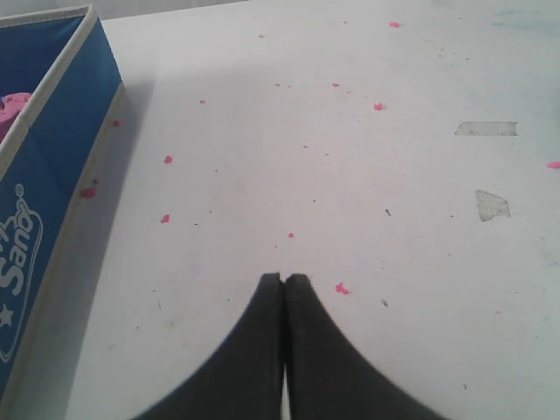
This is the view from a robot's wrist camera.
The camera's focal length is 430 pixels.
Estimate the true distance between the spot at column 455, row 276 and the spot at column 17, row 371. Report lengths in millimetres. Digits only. 271
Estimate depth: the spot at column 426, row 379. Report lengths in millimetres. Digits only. 232
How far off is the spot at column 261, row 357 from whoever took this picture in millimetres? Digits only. 76
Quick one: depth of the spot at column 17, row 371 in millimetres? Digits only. 255
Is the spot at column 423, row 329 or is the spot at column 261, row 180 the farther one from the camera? spot at column 261, row 180
